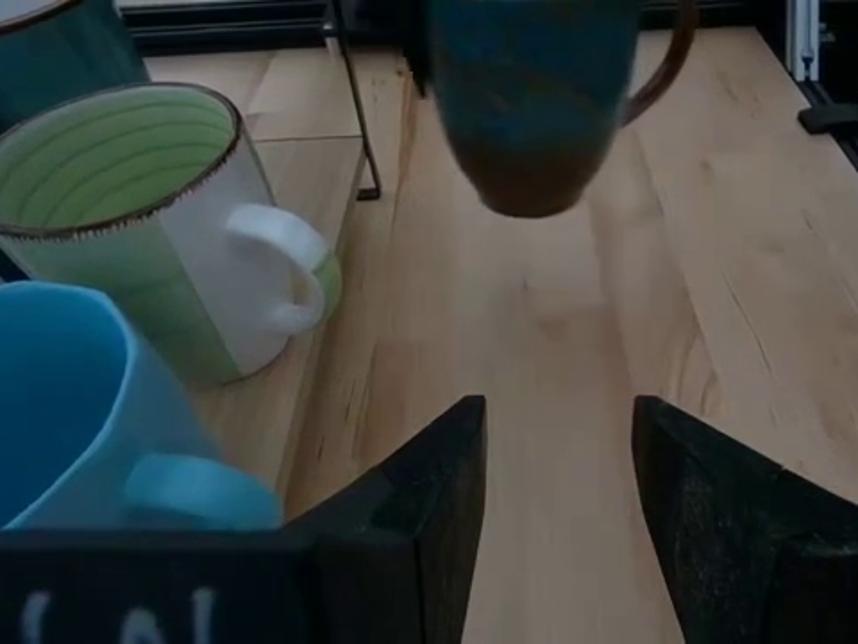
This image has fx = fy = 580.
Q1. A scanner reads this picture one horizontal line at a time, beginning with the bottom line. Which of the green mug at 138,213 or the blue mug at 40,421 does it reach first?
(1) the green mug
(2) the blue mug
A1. 2

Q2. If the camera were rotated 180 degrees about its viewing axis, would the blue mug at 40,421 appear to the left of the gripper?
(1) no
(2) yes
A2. 1

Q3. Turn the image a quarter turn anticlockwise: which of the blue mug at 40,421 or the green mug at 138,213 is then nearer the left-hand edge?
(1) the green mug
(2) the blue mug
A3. 1

